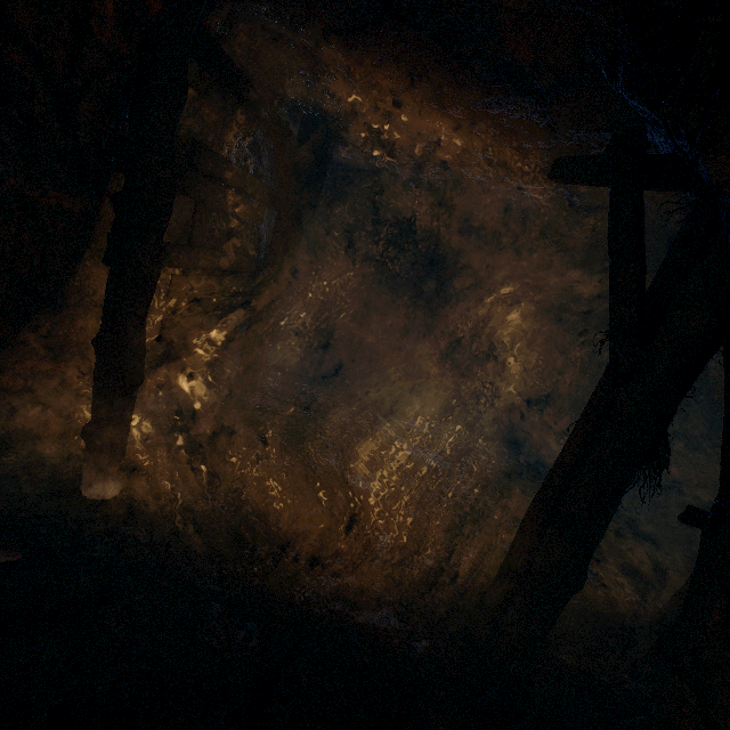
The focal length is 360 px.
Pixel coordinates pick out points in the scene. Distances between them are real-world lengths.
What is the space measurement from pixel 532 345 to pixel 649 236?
2.65 metres

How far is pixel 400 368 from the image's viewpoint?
7879mm

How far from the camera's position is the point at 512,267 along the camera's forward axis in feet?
23.2

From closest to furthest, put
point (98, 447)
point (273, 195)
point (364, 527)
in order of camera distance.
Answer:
point (98, 447)
point (364, 527)
point (273, 195)

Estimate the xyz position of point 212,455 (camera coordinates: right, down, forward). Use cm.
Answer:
(-184, 110, 441)

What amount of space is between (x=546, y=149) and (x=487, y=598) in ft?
15.0

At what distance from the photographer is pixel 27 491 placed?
3299 millimetres

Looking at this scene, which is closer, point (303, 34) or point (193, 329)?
point (303, 34)

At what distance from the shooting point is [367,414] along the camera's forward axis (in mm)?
7234

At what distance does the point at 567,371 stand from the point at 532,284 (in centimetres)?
184

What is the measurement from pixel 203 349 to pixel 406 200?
4.83 metres

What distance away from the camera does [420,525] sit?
4.57 metres

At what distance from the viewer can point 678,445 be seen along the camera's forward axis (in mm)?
7117

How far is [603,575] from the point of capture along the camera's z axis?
461cm

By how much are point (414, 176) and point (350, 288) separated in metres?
2.48

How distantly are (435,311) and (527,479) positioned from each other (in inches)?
143

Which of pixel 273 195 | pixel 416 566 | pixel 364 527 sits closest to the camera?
pixel 416 566

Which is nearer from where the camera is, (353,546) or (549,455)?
(353,546)

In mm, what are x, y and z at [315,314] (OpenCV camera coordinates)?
(-1108, -1133, 8148)

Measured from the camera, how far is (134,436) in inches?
176

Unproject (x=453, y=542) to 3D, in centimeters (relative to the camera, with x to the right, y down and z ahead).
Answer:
(108, 217, 446)

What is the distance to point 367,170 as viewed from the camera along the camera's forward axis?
23.7 feet

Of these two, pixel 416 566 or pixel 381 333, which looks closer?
pixel 416 566
